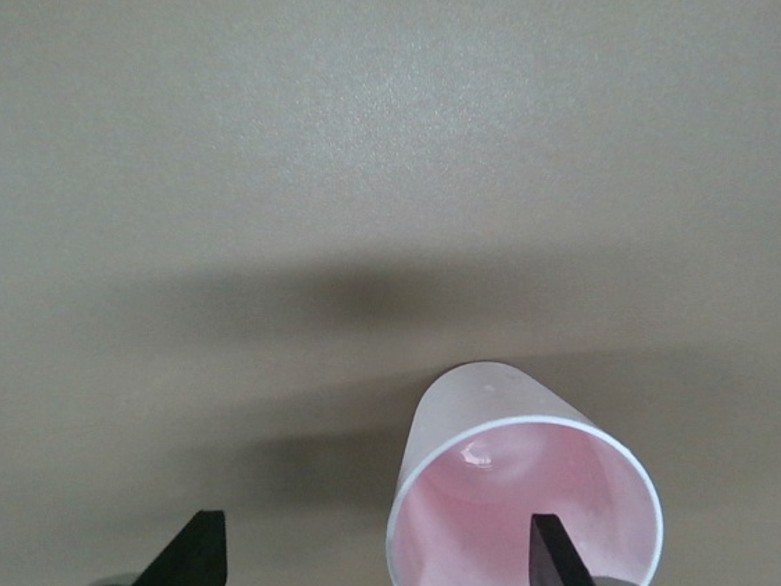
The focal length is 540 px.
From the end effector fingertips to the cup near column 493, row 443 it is 7.4cm.
